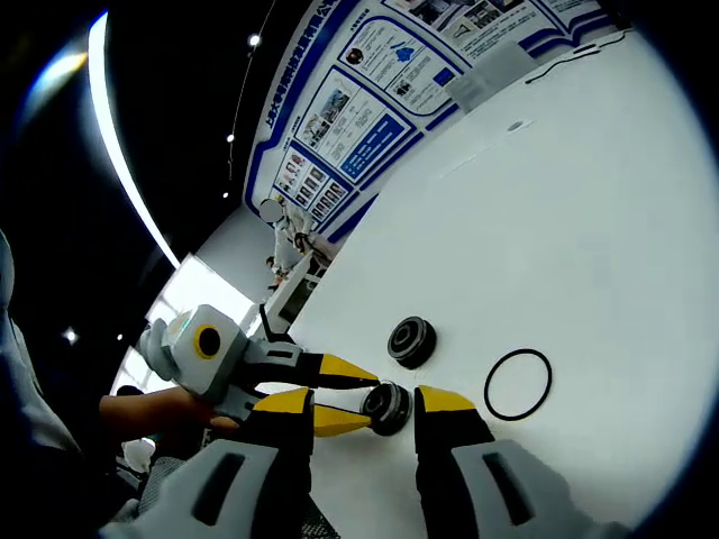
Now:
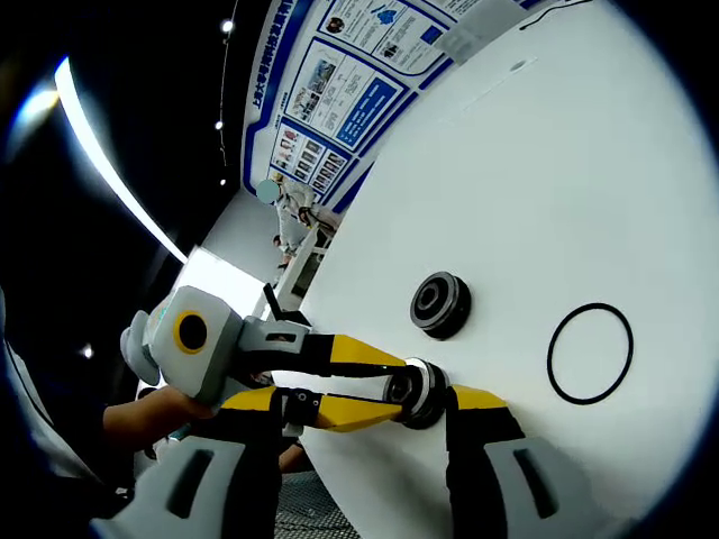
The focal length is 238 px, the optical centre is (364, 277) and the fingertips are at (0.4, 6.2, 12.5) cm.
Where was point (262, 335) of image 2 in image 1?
[264, 351]
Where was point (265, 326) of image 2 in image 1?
[266, 344]
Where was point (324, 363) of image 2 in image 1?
[314, 374]
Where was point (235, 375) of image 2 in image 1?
[236, 382]
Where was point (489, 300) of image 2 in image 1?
[449, 340]
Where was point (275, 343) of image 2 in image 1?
[275, 358]
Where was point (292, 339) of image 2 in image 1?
[289, 356]
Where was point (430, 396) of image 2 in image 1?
[396, 408]
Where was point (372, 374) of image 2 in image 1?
[352, 386]
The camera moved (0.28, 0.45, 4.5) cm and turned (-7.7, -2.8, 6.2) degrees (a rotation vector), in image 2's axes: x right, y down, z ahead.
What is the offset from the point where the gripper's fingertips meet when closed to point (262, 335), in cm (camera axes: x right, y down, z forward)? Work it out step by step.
Same point in image 1: (264, 351)
Lens distortion: small
Without the rotation = (264, 351) rotated by (7.7, 2.8, -6.2) degrees = (287, 325)
Parallax in x = 287 − 262 = 25 px
Pixels from centre = 287 − 364 = -77 px
Depth = (focal length × move right − pixels from centre × move ahead) / parallax = (238 × 0.28 − (-77) × 4.5) / 25 = (66.64 − (-346.5)) / 25 = 413.14 / 25 = 16.5 cm
Right of the camera ≈ -7.7 cm
Down from the camera ≈ 4.4 cm
Offset = (right, down, depth) − fingertips = (-7.7, 4.4, 16.5) − (0.4, 6.2, 12.5) = (-8.1, -1.8, 4.0) cm
Would the fingertips close on that exact spot? no
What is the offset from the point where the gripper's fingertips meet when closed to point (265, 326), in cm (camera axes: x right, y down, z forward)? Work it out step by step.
Same point in image 1: (266, 344)
Lens distortion: small
Without the rotation = (266, 344) rotated by (7.7, 2.8, -6.2) degrees = (288, 319)
Parallax in x = 288 − 265 = 23 px
Pixels from centre = 288 − 364 = -76 px
Depth = (focal length × move right − pixels from centre × move ahead) / parallax = (238 × 0.28 − (-76) × 4.5) / 23 = (66.64 − (-342)) / 23 = 408.64 / 23 = 17.8 cm
Right of the camera ≈ -8.0 cm
Down from the camera ≈ 3.9 cm
Offset = (right, down, depth) − fingertips = (-8.0, 3.9, 17.8) − (0.4, 6.2, 12.5) = (-8.4, -2.3, 5.3) cm
Would the fingertips close on that exact spot? no
